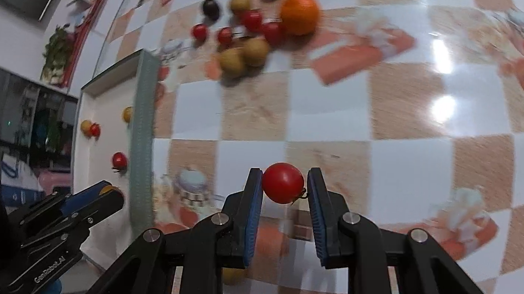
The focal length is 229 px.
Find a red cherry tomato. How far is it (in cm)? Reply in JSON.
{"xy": [283, 182], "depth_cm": 11.6}
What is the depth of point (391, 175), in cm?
15.0
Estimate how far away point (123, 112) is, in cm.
23.7
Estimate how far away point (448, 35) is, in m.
0.16
